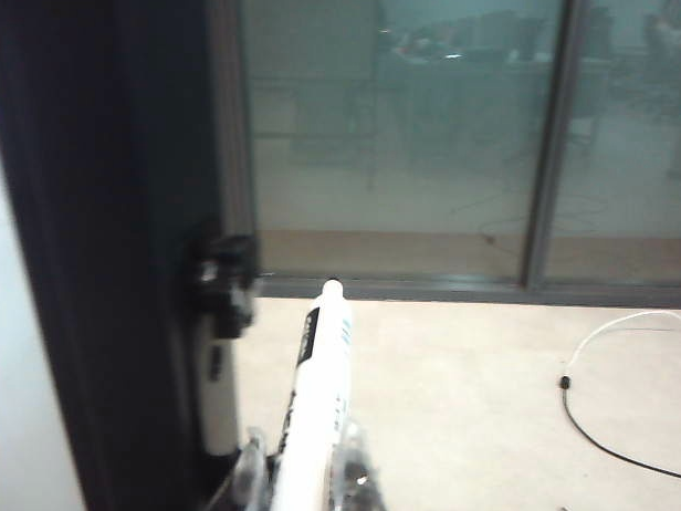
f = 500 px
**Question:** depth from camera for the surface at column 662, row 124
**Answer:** around 1.61 m

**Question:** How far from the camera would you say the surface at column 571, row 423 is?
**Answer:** around 1.32 m

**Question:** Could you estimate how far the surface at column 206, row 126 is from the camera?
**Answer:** around 0.11 m

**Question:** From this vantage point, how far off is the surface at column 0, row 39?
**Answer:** around 0.08 m

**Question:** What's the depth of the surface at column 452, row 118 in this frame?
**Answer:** around 1.64 m

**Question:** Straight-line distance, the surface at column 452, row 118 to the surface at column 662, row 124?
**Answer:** around 0.67 m

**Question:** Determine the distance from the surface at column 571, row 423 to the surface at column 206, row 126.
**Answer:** around 1.45 m

